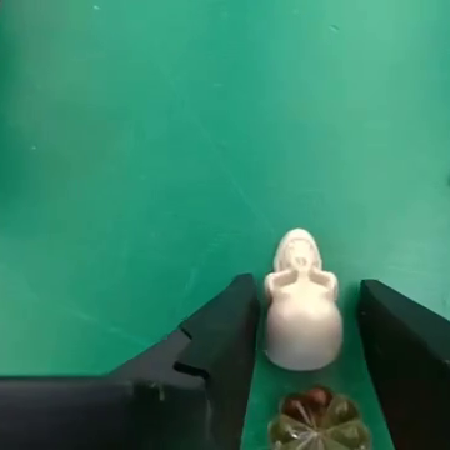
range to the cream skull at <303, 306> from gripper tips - 1.9 centimetres
